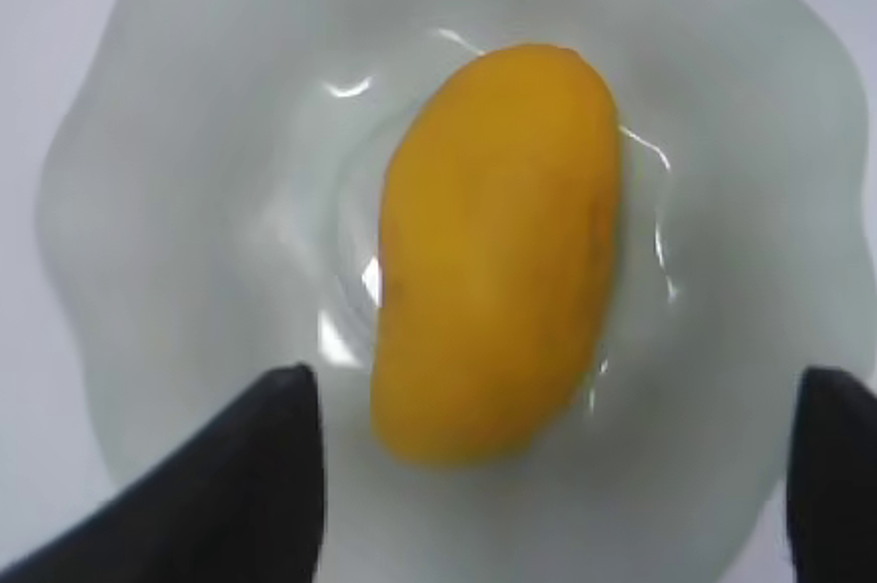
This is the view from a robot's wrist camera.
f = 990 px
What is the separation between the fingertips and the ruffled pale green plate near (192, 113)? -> 18.5 centimetres
